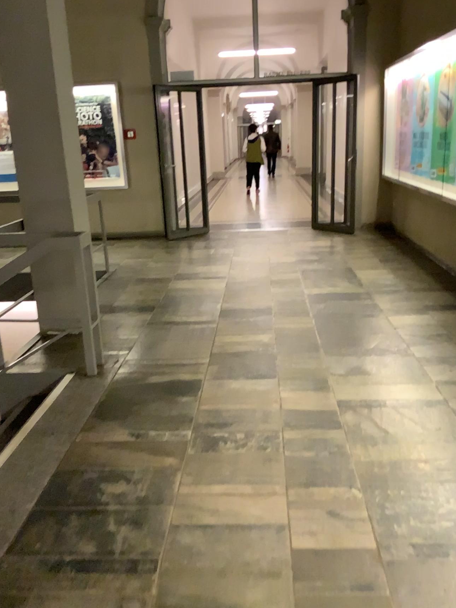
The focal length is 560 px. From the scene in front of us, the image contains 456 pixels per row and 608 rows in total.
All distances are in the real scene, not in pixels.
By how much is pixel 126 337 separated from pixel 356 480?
2.26 metres

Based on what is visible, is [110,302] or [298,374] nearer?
[298,374]

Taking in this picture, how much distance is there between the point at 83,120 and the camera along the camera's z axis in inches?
170

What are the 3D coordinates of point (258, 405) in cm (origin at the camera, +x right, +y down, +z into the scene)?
(17, 56, 306)

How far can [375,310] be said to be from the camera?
14.9 ft

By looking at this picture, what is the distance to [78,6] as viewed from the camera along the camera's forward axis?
432 cm

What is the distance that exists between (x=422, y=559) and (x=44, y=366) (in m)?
2.56

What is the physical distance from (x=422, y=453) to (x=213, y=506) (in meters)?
0.99

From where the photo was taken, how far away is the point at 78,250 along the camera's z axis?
3.52 metres

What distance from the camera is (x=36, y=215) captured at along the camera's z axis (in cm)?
408

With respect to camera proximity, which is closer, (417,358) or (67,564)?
(67,564)

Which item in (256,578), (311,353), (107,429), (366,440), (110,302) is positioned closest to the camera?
(256,578)

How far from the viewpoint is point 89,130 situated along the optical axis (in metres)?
4.41

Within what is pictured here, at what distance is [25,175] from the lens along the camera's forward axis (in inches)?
157

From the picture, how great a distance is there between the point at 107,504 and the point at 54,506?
0.71 ft

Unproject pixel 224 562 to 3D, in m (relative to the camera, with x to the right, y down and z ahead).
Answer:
(-0.01, 0.89, 1.94)

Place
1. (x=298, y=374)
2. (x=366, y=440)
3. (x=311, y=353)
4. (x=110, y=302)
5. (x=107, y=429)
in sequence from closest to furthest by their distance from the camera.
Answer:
(x=366, y=440), (x=107, y=429), (x=298, y=374), (x=311, y=353), (x=110, y=302)

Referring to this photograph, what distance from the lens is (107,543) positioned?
81.1 inches

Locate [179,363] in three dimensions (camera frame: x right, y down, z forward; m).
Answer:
(-0.32, 0.39, 3.69)

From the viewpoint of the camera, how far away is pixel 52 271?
383 cm

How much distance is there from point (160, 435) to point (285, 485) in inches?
29.1

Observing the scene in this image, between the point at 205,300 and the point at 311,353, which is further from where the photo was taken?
the point at 205,300

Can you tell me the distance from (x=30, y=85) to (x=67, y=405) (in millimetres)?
2237
